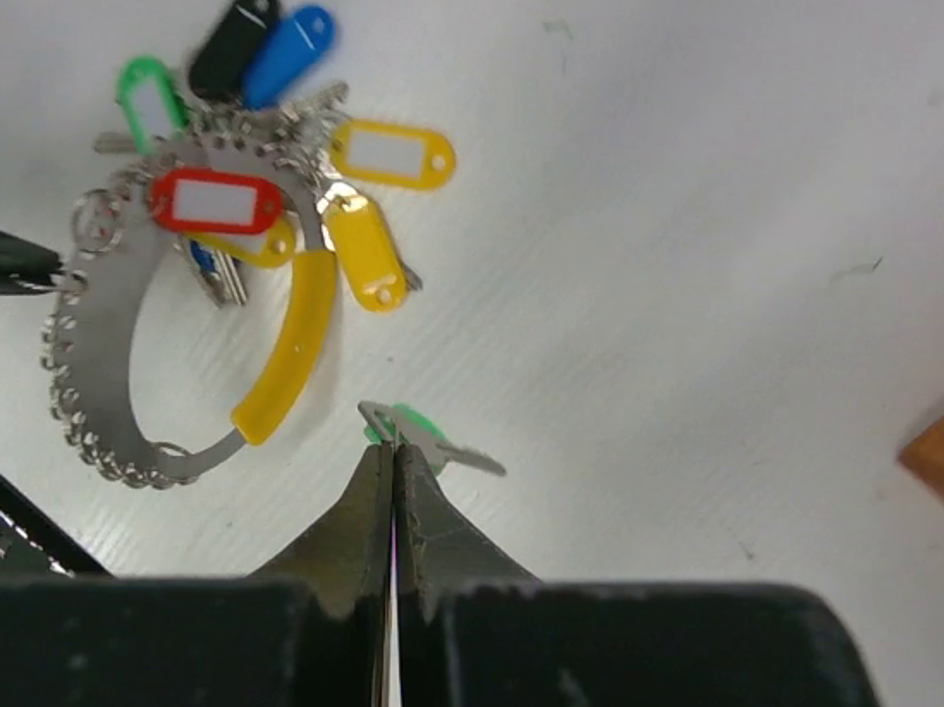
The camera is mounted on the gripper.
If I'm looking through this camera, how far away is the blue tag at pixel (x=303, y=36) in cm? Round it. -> 25
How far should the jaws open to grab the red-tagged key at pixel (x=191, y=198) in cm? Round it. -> 2
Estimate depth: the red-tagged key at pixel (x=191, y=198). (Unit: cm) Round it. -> 24
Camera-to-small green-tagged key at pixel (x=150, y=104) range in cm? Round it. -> 27
